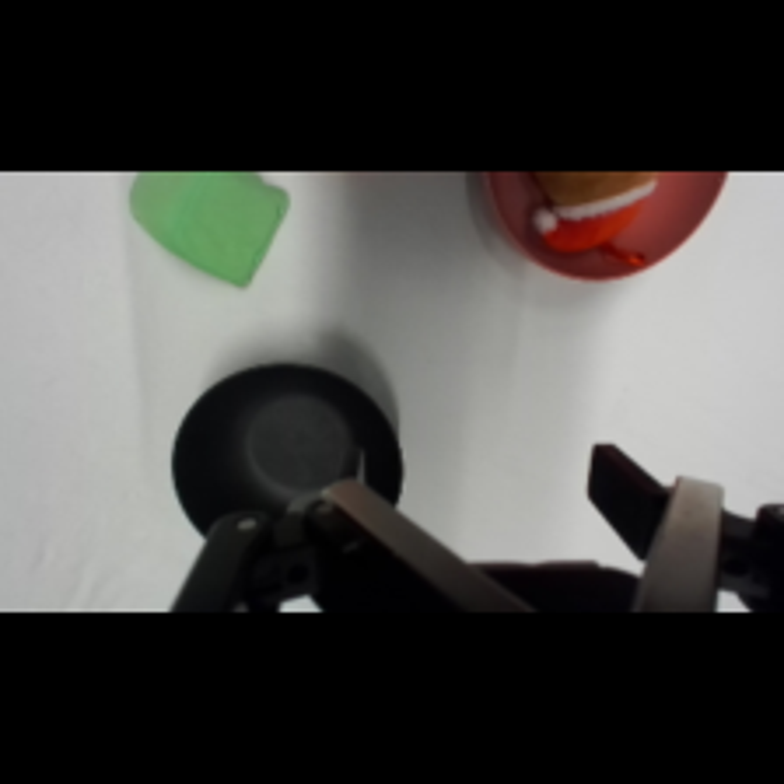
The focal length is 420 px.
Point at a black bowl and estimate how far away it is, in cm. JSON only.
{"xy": [264, 439], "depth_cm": 37.5}
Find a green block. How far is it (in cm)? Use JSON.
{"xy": [225, 225], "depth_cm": 30.8}
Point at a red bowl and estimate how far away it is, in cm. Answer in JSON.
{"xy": [680, 201], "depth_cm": 31.2}
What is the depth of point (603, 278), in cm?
31.0
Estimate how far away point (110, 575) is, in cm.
40.2
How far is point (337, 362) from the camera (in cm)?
36.8
